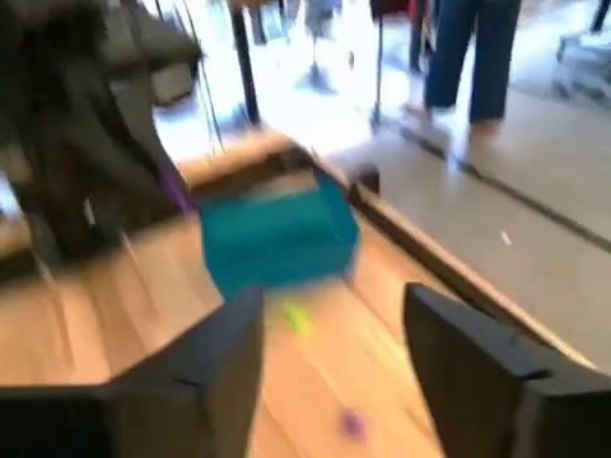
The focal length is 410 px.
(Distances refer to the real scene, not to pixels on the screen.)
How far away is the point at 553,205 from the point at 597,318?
65.1 centimetres

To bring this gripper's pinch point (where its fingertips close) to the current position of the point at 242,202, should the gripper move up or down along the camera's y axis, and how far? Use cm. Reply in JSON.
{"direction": "up", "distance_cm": 5.4}

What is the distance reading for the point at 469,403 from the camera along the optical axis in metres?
0.074

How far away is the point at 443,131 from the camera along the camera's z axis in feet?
8.238

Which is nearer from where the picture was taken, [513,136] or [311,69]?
[513,136]

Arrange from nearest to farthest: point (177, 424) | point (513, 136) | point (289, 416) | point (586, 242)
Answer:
point (177, 424), point (289, 416), point (586, 242), point (513, 136)

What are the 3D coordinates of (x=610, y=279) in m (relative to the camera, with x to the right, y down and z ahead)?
(1.163, 0.192, 1.577)

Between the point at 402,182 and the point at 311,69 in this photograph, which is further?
the point at 311,69

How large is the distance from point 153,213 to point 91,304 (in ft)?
1.144

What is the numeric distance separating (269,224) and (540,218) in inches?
66.92

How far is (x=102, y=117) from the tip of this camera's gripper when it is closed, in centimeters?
20.8

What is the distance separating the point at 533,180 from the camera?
6.846 ft

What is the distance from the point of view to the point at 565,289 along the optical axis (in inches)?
61.17

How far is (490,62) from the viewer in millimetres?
2216

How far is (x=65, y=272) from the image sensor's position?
55.9 cm

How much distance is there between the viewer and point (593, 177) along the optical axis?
6.764ft

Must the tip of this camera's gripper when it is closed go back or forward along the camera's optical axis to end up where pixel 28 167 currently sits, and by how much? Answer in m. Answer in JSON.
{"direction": "forward", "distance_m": 0.120}

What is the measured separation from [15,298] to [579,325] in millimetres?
1623

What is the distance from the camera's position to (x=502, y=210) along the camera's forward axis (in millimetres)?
1923

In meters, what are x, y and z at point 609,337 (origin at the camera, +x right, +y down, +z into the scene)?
(1.019, 0.366, 1.387)

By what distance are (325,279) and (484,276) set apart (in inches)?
51.63

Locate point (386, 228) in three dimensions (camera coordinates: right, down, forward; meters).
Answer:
(0.112, -0.001, 0.575)

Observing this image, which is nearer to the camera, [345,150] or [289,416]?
[289,416]

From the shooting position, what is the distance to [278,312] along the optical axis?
486 mm

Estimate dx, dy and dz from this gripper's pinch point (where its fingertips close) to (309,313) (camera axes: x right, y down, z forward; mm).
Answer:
(-4, 80, 372)

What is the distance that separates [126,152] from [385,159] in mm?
2175

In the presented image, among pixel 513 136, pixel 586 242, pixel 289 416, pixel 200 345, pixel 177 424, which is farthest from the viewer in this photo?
pixel 513 136
